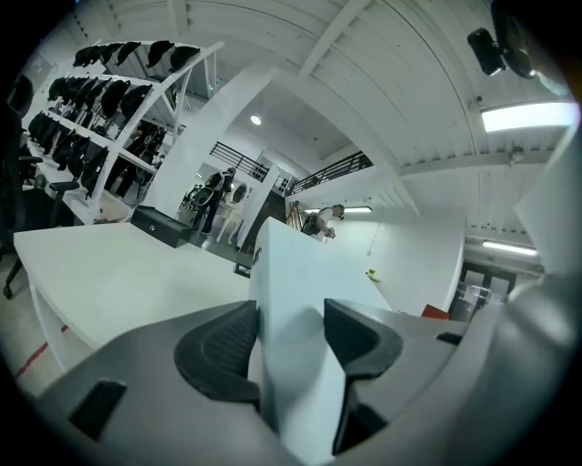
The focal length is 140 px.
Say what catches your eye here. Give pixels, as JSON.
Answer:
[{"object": "board", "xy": [289, 310]}]

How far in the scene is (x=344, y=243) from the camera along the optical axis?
4131mm

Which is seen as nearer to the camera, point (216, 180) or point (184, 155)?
point (184, 155)

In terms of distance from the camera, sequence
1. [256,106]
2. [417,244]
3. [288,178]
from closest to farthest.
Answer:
[417,244], [256,106], [288,178]

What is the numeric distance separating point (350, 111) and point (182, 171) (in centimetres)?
214.3

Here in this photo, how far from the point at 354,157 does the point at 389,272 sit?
3.342m

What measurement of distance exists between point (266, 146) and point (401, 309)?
8.353 m

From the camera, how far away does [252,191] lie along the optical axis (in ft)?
18.303

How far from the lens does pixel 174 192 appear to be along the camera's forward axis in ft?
3.090

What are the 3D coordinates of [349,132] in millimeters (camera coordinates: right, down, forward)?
(847, -1440, 1613)

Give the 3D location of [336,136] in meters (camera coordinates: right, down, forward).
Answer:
(2.169, -4.529, 5.439)

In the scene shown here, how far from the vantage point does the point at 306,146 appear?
6768 mm

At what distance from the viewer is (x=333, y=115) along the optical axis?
146.8 centimetres

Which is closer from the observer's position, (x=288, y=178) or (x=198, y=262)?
(x=198, y=262)

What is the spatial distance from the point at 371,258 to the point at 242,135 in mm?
7818

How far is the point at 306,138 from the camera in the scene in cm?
631.9

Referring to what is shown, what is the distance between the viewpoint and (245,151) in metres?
6.288

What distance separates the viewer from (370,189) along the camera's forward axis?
2.840 meters
